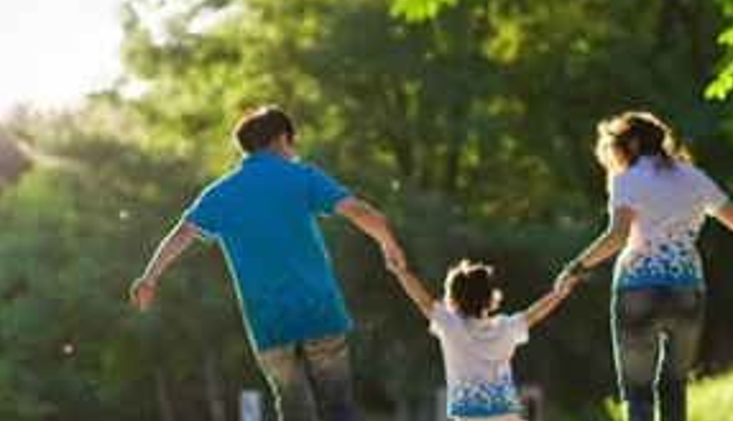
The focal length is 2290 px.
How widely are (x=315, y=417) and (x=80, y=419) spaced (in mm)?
37164

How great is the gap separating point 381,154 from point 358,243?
2642 millimetres

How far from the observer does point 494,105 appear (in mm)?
44797

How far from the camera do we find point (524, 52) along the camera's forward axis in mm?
43592

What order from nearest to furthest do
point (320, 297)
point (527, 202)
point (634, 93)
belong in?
point (320, 297) → point (634, 93) → point (527, 202)

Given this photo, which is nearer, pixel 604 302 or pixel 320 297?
pixel 320 297

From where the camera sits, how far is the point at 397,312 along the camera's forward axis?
45.9 meters

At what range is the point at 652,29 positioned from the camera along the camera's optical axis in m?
45.7

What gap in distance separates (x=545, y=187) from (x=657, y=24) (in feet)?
16.0

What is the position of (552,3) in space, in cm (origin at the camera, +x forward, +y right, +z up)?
(4438, 362, 402)

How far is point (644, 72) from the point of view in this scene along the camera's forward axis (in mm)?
41480

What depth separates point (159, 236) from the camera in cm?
4369

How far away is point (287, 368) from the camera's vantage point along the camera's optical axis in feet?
35.0

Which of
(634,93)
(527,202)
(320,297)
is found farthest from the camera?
(527,202)

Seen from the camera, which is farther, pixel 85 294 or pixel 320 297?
pixel 85 294

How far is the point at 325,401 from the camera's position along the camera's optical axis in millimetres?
10632

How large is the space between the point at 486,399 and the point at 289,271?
2.18 metres

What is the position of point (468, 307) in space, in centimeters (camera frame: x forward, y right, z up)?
(1243, 56, -53)

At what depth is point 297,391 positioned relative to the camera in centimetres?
1067

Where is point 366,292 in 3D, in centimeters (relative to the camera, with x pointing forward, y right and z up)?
(4614, 0, -165)

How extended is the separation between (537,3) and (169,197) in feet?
26.3

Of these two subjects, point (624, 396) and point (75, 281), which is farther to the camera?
point (75, 281)

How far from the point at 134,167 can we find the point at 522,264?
7603 mm
